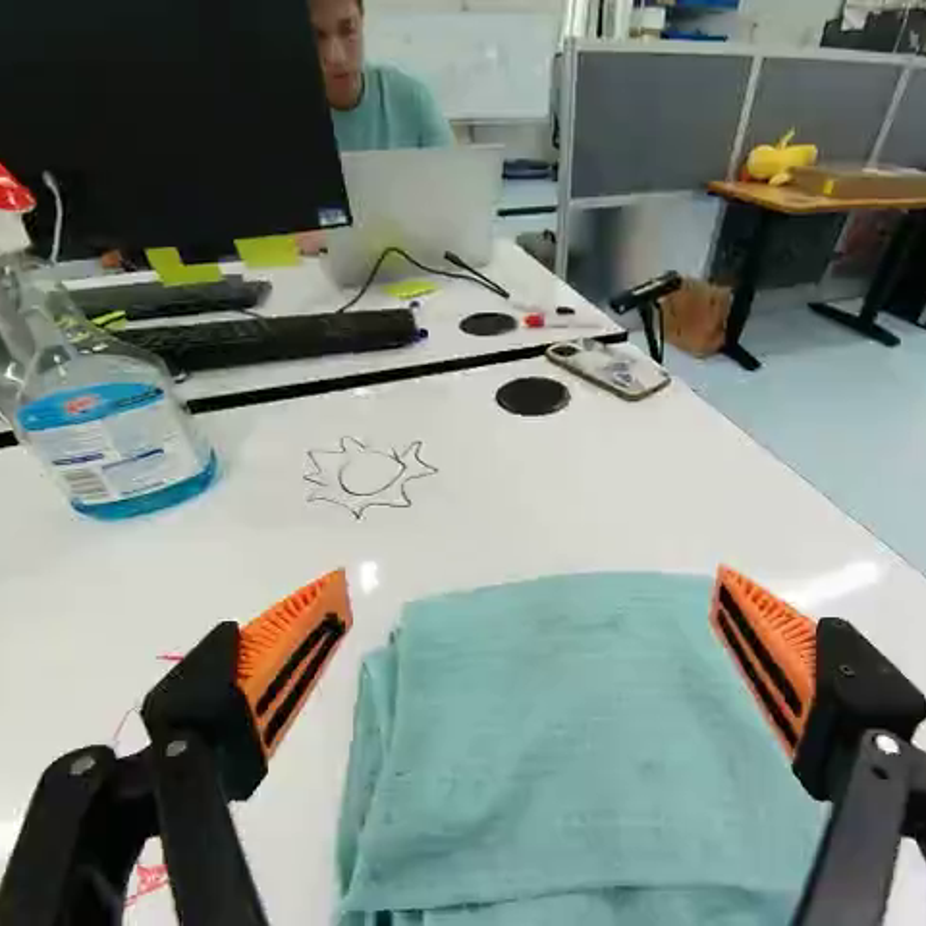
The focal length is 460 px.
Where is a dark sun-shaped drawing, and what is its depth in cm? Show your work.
Location: (367, 475)
Opposite edges: (303, 477), (429, 477)
Span in pixels = 429 − 303 = 126 px
Physical span ≈ 12.1 cm
Distance from the camera = focal length × physical span ÷ span in pixels = 460 × 12.1 ÷ 126 = 44.2 cm
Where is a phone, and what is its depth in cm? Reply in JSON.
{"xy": [610, 367], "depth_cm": 58.9}
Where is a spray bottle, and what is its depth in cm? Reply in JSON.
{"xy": [114, 415], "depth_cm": 35.1}
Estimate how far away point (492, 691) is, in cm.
26.2
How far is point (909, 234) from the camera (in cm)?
241.9
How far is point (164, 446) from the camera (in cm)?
38.3
